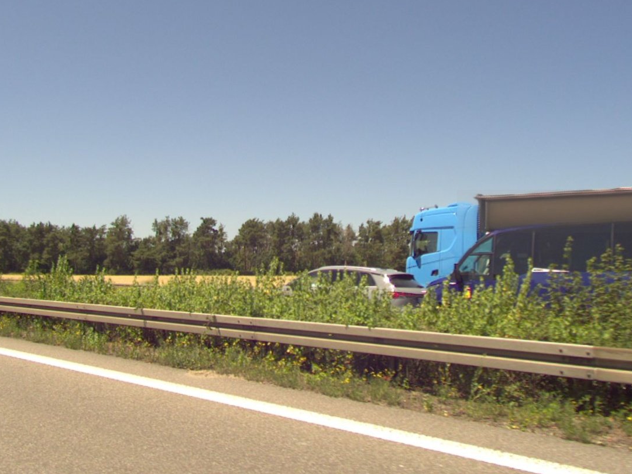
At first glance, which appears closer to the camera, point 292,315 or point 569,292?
point 569,292

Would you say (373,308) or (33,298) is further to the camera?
(33,298)

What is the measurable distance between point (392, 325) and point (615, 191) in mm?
12987

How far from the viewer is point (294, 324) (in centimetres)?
723

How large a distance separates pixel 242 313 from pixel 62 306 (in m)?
4.37

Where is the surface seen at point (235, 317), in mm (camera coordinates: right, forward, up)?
(-1096, 7796, -1058)

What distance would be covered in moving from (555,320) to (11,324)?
1006 centimetres

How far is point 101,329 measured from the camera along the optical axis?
1079 cm

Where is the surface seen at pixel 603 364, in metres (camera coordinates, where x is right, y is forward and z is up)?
(2.47, 5.37, -1.08)

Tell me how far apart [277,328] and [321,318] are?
2.12 ft

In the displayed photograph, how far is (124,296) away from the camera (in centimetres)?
970

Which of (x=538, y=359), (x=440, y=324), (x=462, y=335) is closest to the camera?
(x=538, y=359)

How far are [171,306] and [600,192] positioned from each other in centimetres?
1353

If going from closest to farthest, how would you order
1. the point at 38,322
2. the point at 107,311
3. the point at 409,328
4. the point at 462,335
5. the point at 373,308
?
the point at 462,335 < the point at 409,328 < the point at 373,308 < the point at 107,311 < the point at 38,322

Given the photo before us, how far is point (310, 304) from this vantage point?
8.65 meters

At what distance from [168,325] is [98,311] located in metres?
1.83

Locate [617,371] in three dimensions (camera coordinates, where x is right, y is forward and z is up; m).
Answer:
(2.55, 5.32, -1.13)

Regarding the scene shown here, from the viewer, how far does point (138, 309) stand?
8.98 meters

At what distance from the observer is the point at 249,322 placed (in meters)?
7.70

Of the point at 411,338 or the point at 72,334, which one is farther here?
the point at 72,334

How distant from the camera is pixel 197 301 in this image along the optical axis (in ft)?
29.4

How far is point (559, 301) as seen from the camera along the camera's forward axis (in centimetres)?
681

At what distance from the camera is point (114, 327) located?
33.2 feet
